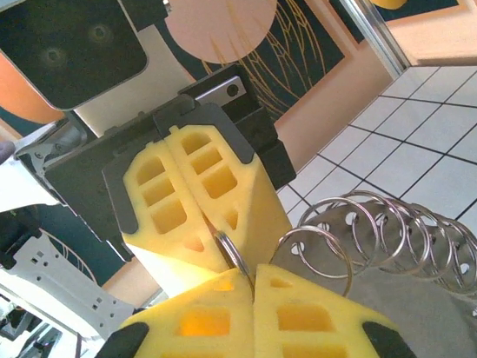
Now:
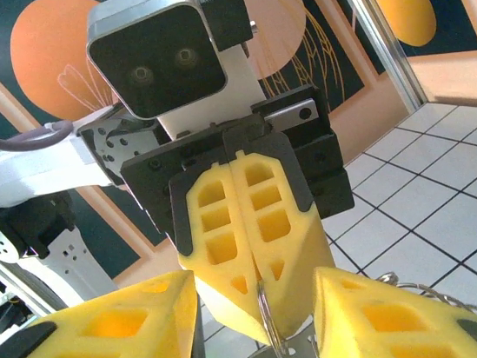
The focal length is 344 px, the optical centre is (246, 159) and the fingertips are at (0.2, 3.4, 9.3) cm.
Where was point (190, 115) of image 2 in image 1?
[115, 108]
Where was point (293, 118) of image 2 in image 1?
[222, 96]
